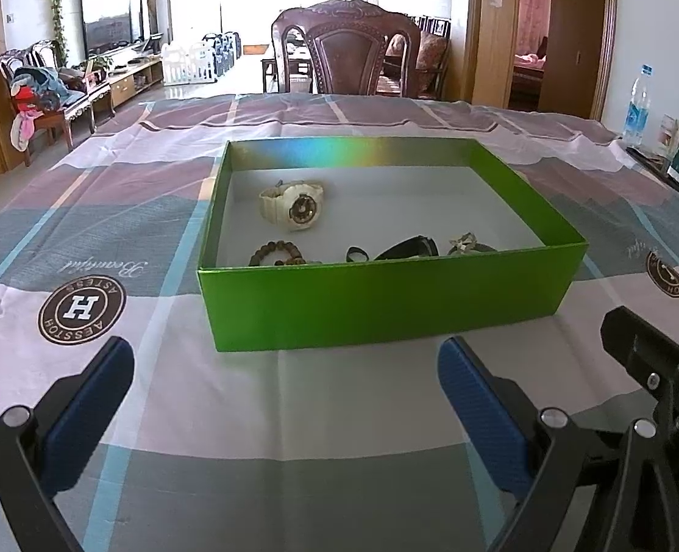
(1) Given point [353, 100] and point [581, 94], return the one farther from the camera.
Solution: Point [581, 94]
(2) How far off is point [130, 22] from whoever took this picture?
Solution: 3552mm
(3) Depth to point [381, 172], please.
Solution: 395mm
